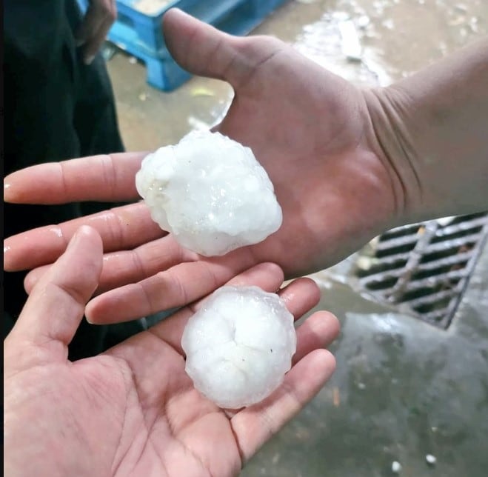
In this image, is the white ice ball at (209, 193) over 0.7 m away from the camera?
No
